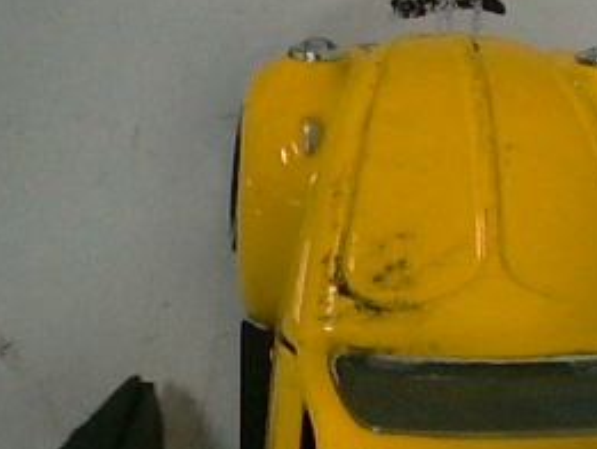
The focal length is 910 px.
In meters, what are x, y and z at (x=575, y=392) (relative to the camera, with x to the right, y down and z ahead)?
(0.025, 0.015, 0.084)

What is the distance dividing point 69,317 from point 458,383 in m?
0.049

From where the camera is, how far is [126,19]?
115mm

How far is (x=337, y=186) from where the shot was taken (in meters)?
0.088

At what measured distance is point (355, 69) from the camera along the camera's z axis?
0.310 ft

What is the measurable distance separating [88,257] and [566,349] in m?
0.056

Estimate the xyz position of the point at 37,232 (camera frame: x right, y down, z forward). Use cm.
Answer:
(-3.1, 0.1, 11.0)

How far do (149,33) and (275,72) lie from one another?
27mm

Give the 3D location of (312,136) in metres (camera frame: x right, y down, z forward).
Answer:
(0.001, -0.009, 0.092)

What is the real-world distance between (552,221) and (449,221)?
10 millimetres

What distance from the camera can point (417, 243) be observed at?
8.6 centimetres

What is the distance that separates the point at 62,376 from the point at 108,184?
2.3 cm

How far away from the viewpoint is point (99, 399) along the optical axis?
0.107 meters

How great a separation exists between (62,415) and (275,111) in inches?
1.72

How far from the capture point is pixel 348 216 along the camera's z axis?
0.087 meters

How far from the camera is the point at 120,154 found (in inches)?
4.42

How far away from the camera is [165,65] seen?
4.52 inches

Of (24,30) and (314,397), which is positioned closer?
(314,397)

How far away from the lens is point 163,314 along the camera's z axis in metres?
0.110
